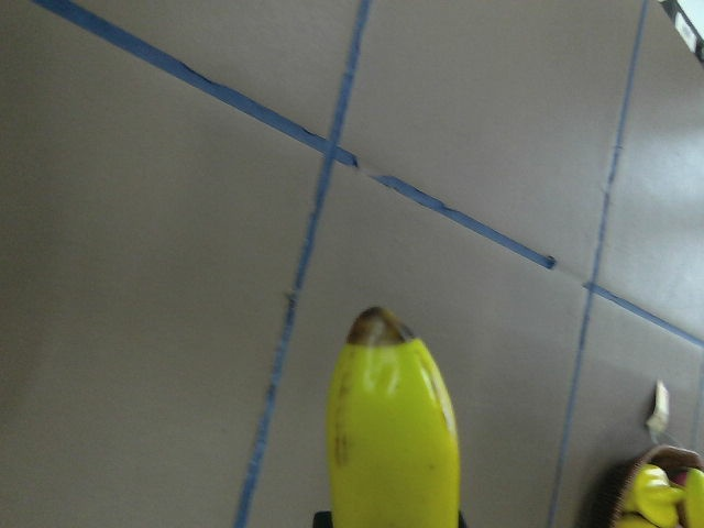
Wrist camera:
**How far away from the viewer does the spot at pixel x=433, y=182 sit?
A) 0.732 meters
B) 0.461 meters**
B) 0.461 meters

**Compute the depth of the spot at pixel x=590, y=495 in camera coordinates.
A) 0.324 meters
B) 0.685 meters**
B) 0.685 meters

**What is the depth value of the spot at pixel x=400, y=345?
A) 0.156 meters
B) 0.298 meters
C) 0.571 meters**
A) 0.156 meters

**Depth to the spot at pixel x=20, y=164, please.
A) 0.263 meters
B) 0.123 meters**
A) 0.263 meters

**How much farther away does the spot at pixel x=609, y=263 sit than the spot at pixel x=47, y=154?
A) 0.173 meters
B) 0.266 meters
C) 0.627 meters
D) 0.409 meters**
D) 0.409 meters

**Camera distance of the spot at pixel x=693, y=86?
A) 0.804 meters
B) 1.692 meters**
A) 0.804 meters

